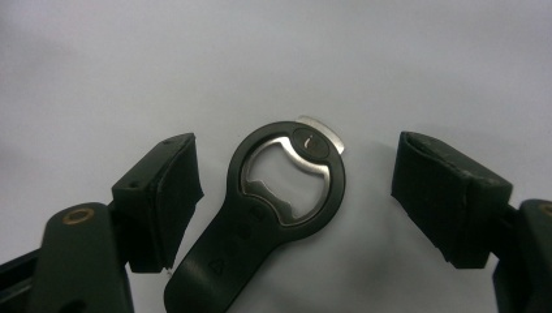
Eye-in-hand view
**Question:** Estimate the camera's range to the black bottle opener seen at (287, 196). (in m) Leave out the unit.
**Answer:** 0.115

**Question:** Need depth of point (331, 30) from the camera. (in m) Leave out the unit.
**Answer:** 0.119

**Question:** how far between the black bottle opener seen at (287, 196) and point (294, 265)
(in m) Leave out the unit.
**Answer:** 0.027

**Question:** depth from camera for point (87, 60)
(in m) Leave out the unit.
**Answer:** 0.147

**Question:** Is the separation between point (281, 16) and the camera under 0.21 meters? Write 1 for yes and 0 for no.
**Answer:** 1

